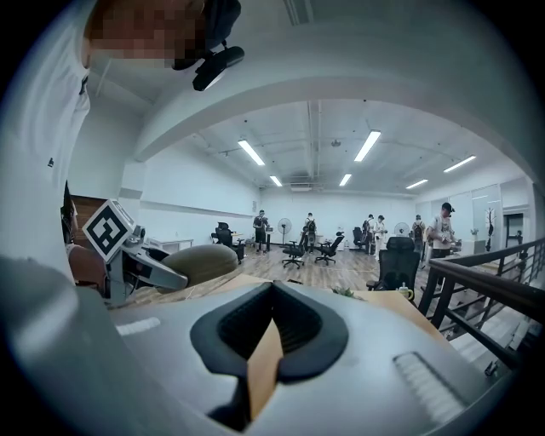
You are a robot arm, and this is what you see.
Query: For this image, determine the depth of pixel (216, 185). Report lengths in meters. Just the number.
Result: 3.65
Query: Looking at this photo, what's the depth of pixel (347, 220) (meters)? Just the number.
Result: 5.06
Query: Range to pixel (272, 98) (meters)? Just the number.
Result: 0.73
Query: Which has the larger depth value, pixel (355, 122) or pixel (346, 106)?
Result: pixel (355, 122)
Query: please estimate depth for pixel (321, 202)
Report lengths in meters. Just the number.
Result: 5.38
